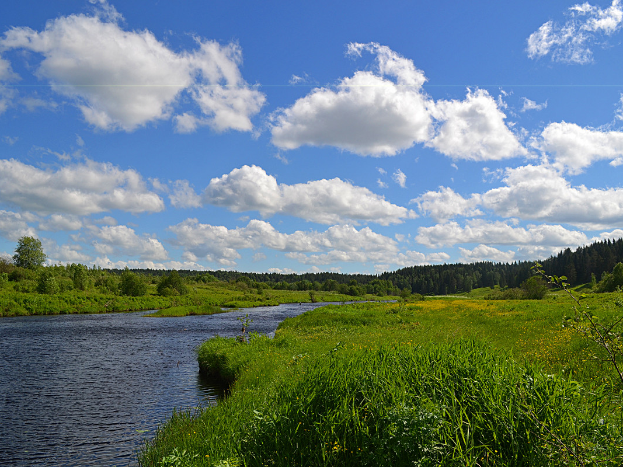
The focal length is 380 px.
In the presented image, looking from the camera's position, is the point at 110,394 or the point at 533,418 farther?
the point at 110,394

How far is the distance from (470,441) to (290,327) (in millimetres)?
31061

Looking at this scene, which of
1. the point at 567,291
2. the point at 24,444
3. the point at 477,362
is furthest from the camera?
the point at 24,444

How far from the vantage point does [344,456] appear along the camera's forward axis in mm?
5547

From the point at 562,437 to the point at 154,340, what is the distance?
34441mm

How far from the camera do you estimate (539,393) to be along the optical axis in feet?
17.6

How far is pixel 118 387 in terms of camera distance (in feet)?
59.9

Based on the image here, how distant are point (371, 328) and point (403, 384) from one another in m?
23.8

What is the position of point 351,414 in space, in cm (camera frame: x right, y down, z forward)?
(63, 286, 594)

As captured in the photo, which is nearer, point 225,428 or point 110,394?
point 225,428

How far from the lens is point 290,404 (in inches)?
262

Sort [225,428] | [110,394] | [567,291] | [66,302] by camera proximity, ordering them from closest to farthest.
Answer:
1. [567,291]
2. [225,428]
3. [110,394]
4. [66,302]

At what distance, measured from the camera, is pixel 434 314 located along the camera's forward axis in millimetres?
36683

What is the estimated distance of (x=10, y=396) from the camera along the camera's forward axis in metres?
16.9

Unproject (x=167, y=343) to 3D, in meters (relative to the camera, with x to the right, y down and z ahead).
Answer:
(-12.31, 9.45, 32.39)

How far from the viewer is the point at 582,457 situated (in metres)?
4.45

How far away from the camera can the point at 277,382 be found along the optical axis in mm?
10408

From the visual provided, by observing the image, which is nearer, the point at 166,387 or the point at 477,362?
the point at 477,362

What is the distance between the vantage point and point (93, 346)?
1179 inches

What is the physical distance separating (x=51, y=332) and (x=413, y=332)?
34822 mm

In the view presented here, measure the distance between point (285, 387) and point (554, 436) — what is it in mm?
4852

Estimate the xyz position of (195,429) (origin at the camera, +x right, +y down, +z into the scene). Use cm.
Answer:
(-311, 527, 1016)

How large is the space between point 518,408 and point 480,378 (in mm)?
803
